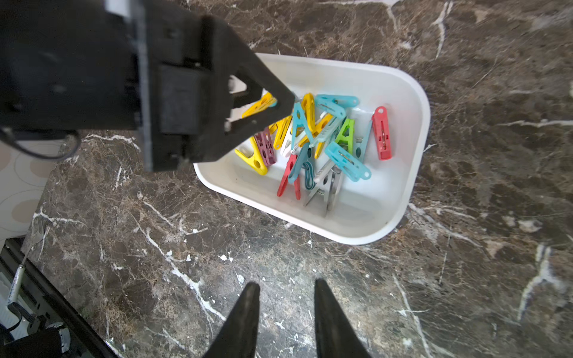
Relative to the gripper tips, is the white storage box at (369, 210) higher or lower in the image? higher
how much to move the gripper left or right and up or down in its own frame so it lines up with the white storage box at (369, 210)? 9.7 cm right / 5.0 cm down
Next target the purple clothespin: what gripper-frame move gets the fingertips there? 3.2 cm left / 0.8 cm up / 20.2 cm forward
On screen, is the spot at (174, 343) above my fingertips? no
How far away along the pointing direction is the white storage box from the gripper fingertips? approximately 13.4 cm
